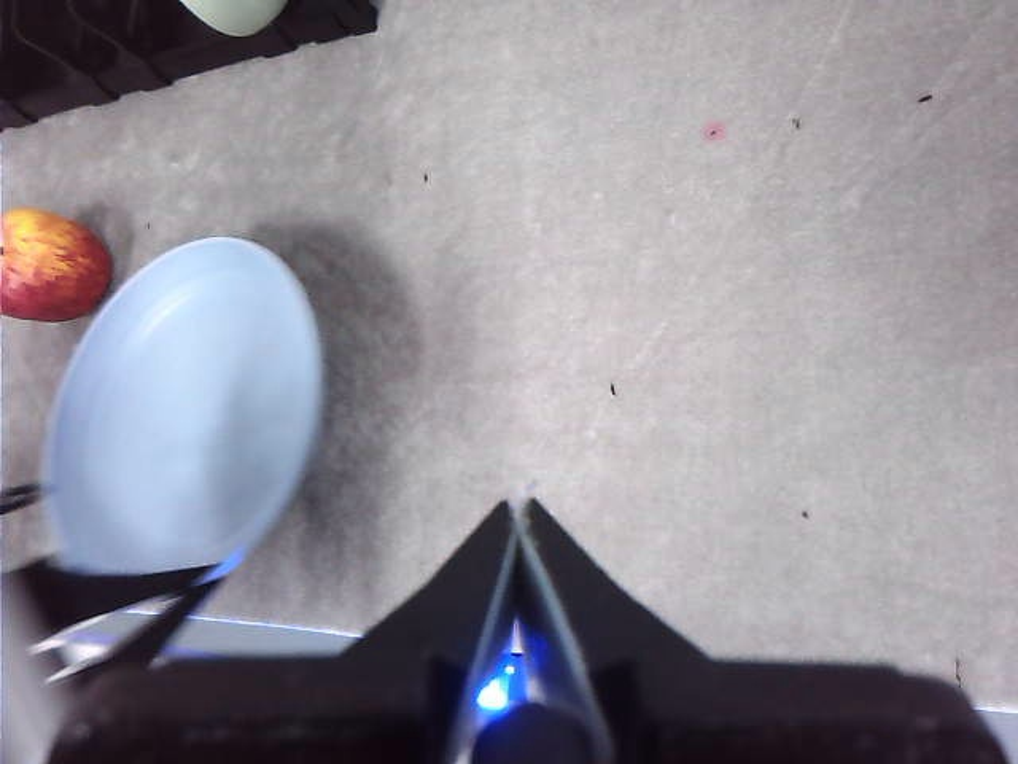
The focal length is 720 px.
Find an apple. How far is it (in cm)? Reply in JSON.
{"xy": [53, 261], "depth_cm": 45.5}
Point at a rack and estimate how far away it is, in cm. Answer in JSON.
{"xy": [96, 48], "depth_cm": 47.3}
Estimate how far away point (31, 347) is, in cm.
52.6
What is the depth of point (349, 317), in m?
0.42
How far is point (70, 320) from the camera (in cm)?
51.2
